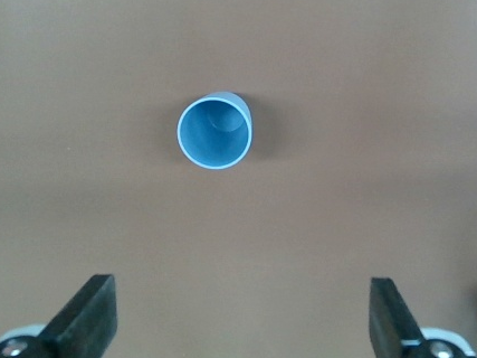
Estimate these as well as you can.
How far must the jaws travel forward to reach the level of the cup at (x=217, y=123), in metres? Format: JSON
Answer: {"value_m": 0.394}
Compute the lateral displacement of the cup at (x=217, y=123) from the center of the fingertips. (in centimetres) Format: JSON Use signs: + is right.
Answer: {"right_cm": -5.9}
